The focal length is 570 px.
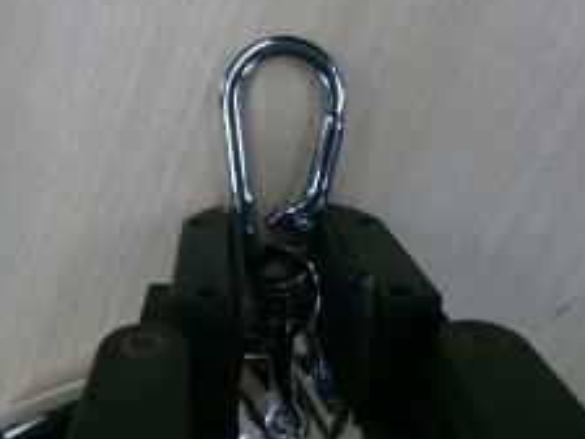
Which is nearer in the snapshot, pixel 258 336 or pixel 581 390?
pixel 258 336

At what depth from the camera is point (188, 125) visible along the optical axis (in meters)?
0.102

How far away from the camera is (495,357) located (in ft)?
0.220

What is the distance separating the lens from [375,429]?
0.076m

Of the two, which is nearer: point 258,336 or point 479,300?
point 258,336

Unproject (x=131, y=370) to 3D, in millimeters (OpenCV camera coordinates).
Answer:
(-18, 17, 62)

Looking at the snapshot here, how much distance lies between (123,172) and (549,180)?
8.0cm

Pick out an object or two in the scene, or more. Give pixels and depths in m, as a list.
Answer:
- shiny metal key clip (282, 136): 0.102 m

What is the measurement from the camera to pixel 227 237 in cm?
8.3

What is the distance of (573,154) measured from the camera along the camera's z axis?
10.9 cm

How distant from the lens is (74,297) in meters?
0.109

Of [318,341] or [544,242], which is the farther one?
[544,242]

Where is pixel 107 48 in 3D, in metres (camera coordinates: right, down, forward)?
(-0.033, -0.031, 0.097)

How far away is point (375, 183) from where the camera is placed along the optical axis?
108 mm

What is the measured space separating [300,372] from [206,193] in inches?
1.48

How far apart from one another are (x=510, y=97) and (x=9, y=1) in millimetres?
91

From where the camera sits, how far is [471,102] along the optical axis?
105 millimetres

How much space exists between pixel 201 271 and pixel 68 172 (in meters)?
0.044
